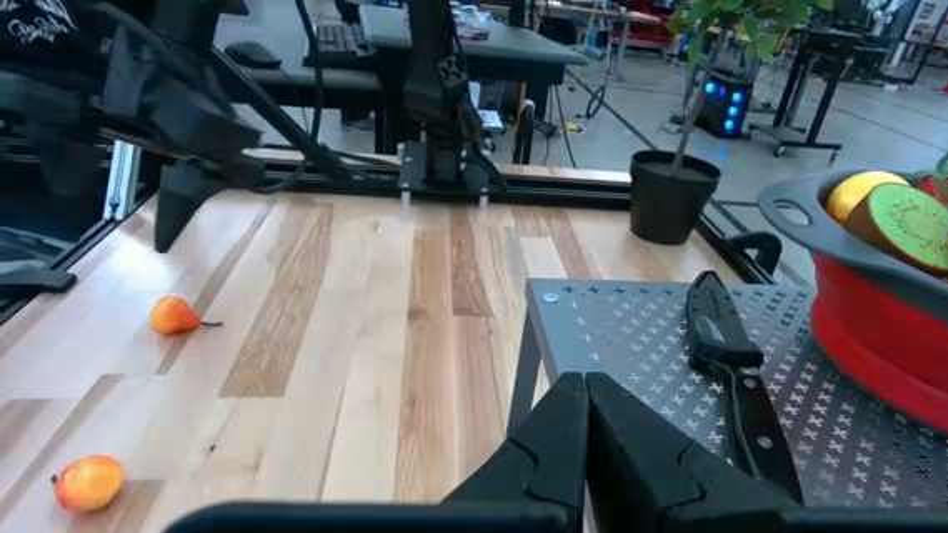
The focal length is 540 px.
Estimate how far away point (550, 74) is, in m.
1.186
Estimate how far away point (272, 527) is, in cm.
3.5
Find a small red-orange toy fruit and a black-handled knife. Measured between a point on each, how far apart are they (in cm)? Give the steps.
Small red-orange toy fruit: pixel (87, 483), depth: about 30.1 cm
Black-handled knife: pixel (723, 352), depth: about 26.6 cm
Gap across the image: about 35.3 cm
Depth gap = 30.1 - 26.6 = 3.5 cm
Distance = sqrt(gap across the image^2 + depth gap^2) = sqrt(35.3^2 + 3.5^2) = 35.5 cm
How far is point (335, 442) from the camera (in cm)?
37.8
